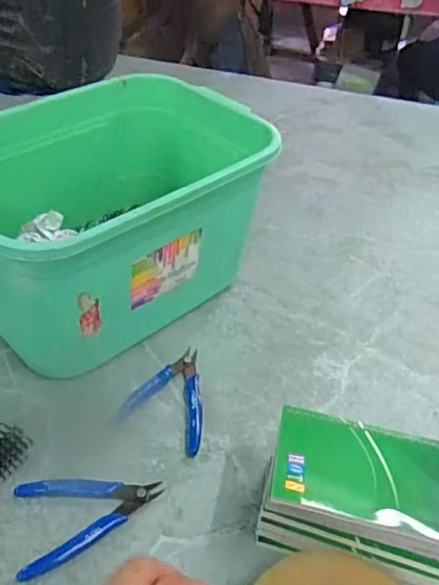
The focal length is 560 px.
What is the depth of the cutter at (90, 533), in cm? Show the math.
Edge pixels: (14, 489), (164, 489)
Physical size parallel to the image plane ≈ 12.5 cm
Size in pixels = 164 − 14 = 150 px
Depth = focal length × physical size ÷ size in pixels = 560 × 12.5 ÷ 150 = 46.7 cm
